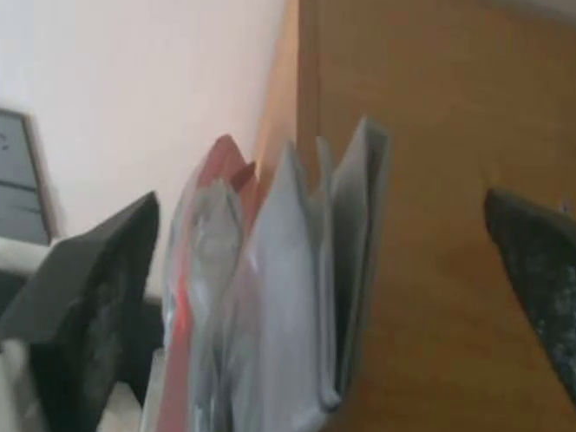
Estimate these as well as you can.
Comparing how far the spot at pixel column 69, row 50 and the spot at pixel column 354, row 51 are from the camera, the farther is the spot at pixel column 69, row 50.
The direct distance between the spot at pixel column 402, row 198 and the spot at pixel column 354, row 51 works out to 8.3 centimeters.
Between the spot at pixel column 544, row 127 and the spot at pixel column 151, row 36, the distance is 31.6 centimeters.
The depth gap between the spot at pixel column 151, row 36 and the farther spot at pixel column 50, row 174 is 11.5 centimeters.
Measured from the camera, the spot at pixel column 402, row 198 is 20.8 centimeters away.
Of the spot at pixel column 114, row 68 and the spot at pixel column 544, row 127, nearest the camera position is the spot at pixel column 544, row 127.
